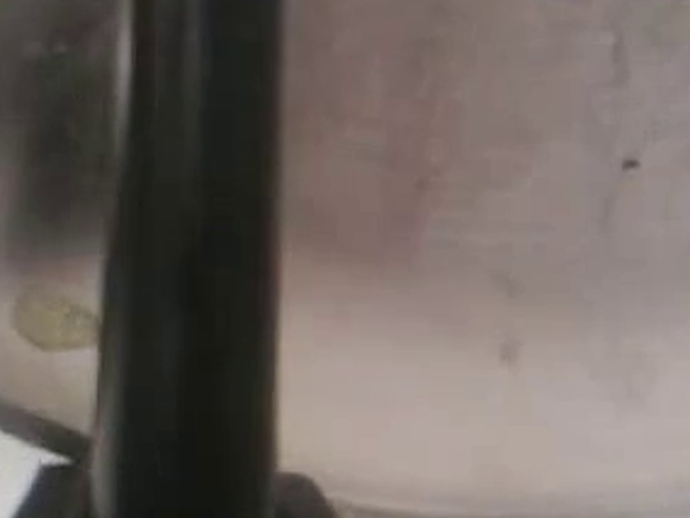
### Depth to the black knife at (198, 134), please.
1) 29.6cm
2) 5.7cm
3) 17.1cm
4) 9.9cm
4

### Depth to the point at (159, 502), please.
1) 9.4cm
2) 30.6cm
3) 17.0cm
1

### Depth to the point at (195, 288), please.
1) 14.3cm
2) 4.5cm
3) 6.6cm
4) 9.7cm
4

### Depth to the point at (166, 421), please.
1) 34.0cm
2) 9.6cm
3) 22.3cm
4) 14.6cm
2

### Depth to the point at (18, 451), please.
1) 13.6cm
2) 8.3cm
1

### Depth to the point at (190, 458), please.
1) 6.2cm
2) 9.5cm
2

